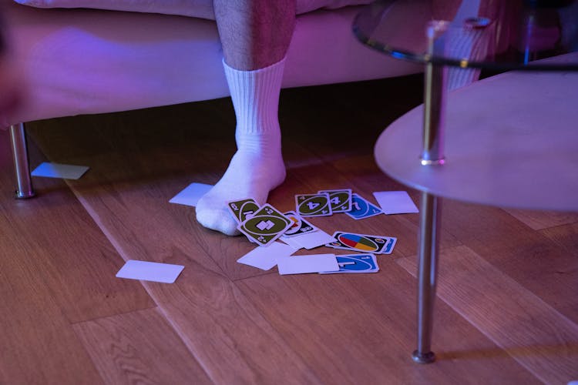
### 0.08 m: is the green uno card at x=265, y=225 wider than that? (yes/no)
No.

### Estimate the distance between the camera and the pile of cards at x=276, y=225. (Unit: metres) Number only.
1.74

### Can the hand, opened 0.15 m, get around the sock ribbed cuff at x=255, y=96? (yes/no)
Yes.

